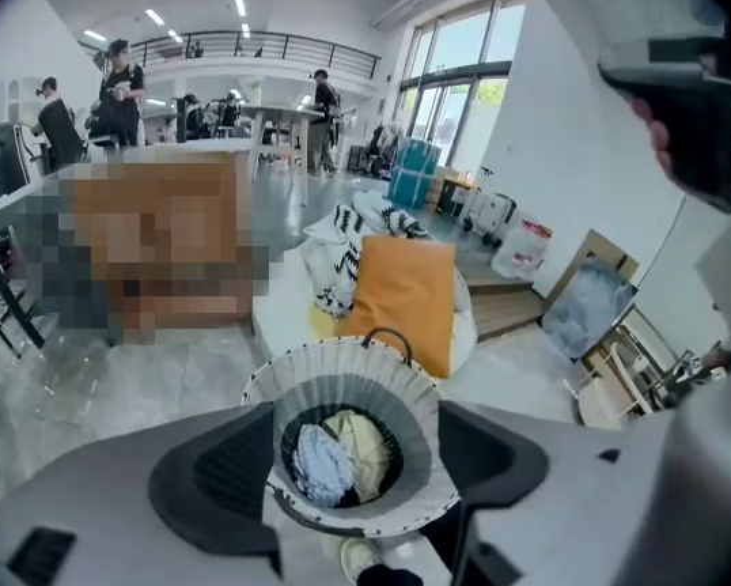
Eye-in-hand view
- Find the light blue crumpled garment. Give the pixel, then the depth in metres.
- (324,461), 0.48 metres
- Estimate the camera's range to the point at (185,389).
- 0.58 metres
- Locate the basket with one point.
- (332,362)
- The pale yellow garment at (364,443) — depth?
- 0.52 metres
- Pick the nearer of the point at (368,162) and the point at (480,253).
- the point at (480,253)
